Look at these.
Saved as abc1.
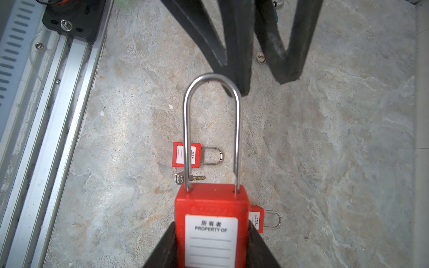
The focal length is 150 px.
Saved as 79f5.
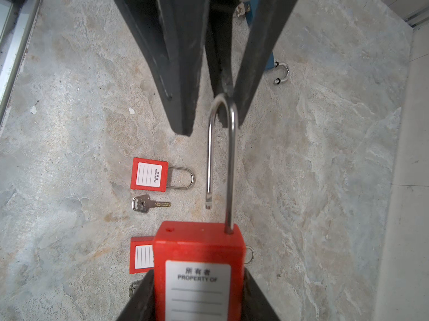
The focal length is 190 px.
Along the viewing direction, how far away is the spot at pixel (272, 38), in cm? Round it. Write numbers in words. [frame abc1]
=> Nine centimetres
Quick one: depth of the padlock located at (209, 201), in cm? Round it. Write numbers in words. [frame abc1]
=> Seven centimetres
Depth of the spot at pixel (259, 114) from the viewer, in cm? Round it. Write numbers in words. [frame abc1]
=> Thirty centimetres
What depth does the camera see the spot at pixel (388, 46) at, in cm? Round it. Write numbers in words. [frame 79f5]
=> Fifty centimetres
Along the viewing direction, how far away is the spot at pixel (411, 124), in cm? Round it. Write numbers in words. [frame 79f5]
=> Fifty-two centimetres
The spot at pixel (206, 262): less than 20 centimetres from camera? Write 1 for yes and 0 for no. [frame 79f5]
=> 1
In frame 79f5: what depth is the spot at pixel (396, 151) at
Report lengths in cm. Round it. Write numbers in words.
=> Fifty centimetres
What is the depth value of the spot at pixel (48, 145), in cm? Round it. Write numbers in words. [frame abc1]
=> Twenty-three centimetres
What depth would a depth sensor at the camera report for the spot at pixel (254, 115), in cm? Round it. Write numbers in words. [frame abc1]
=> Thirty centimetres
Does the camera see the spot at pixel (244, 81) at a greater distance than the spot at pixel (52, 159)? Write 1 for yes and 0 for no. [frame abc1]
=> 0
